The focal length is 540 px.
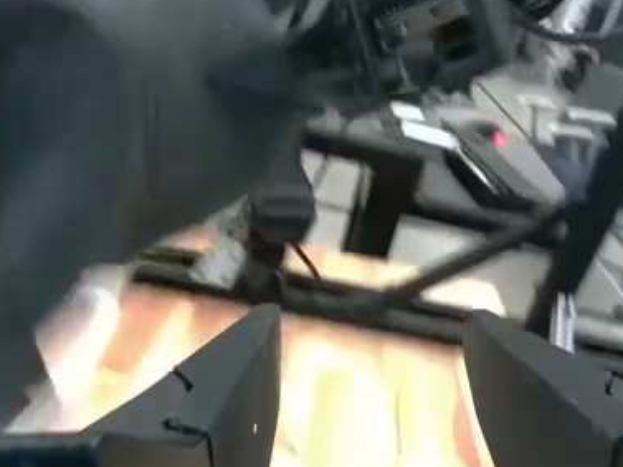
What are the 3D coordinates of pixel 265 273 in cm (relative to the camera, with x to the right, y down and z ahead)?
(-5.7, 5.0, 67.4)

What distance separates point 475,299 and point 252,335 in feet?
2.178

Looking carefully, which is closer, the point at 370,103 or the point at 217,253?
the point at 370,103

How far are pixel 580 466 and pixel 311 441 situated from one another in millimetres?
492

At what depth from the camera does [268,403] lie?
88 mm

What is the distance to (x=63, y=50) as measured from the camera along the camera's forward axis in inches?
8.02

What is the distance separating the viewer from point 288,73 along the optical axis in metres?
0.266

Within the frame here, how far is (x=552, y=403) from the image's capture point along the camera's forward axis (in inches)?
2.89

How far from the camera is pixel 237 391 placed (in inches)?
2.71

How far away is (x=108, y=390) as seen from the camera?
522mm

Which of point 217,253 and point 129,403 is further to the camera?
point 217,253

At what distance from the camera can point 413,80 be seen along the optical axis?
0.819 feet

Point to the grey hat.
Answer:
(15, 152)

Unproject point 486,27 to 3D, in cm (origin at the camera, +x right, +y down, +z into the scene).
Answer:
(7.5, -8.8, 22.6)

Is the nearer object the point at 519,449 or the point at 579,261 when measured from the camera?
the point at 519,449

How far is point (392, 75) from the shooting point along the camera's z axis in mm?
253

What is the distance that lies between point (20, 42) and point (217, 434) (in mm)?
190

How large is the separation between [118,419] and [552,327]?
2.080 feet
